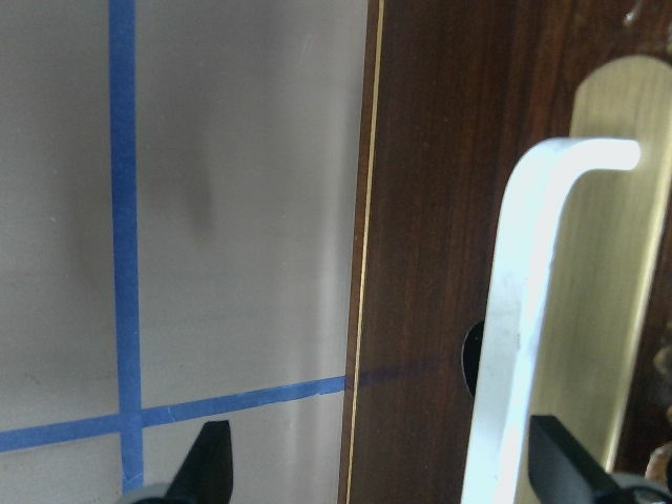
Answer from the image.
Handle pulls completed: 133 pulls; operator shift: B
As seen in the photo, which lies farther from the camera: the spot at pixel (420,210) or the whitish handle at pixel (508,314)? Tell me briefly.
=> I'd go with the spot at pixel (420,210).
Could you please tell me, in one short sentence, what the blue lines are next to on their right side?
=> The blue lines are on a grey surface next to a dark brown wooden board.
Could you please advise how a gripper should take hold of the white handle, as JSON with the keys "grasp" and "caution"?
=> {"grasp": "close the fingers around the long straight part of the handle", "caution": "pull gently and avoid scraping the wooden board"}
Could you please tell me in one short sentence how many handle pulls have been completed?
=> 133 handle pulls have been completed.
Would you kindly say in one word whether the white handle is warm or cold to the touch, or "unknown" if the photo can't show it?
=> Unknown
